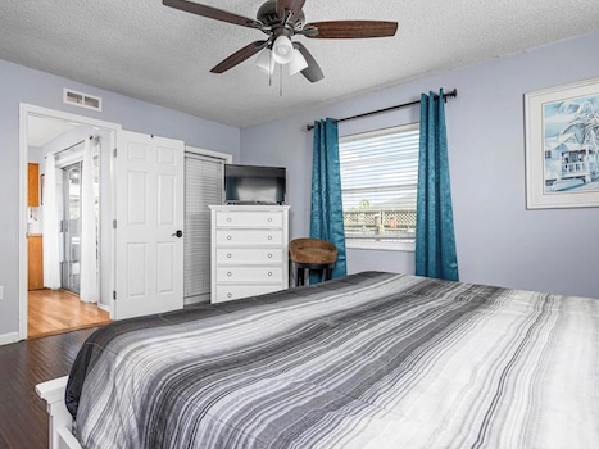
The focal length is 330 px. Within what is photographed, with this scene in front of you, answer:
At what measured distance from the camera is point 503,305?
153 centimetres

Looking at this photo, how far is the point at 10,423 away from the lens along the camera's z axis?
1633 mm

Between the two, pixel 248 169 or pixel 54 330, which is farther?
pixel 248 169

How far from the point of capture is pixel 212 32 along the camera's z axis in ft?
8.04

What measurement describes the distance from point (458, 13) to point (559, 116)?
1188 millimetres

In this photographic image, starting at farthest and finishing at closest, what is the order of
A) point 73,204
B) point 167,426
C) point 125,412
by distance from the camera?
point 73,204 > point 125,412 > point 167,426

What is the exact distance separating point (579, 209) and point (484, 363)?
2490 mm

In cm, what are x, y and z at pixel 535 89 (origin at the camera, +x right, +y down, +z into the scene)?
(192, -111, 282)

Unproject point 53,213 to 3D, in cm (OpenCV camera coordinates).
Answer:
(-413, -18, 522)

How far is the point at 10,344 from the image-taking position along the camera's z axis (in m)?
2.72

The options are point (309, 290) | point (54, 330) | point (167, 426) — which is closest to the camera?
point (167, 426)

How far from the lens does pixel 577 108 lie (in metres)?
2.66

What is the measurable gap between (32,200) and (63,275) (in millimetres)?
1519

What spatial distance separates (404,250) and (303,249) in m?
1.09

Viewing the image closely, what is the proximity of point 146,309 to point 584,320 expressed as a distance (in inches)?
150

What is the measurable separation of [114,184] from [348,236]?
2.70 metres

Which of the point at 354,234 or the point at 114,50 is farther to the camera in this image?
the point at 354,234

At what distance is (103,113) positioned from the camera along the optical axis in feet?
11.3

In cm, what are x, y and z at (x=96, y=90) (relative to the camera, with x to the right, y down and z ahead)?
(-217, -143, 337)

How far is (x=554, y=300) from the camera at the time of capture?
5.34ft

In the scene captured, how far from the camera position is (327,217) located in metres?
3.87

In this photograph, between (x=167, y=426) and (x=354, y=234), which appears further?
(x=354, y=234)

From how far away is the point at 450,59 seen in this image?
2990 millimetres
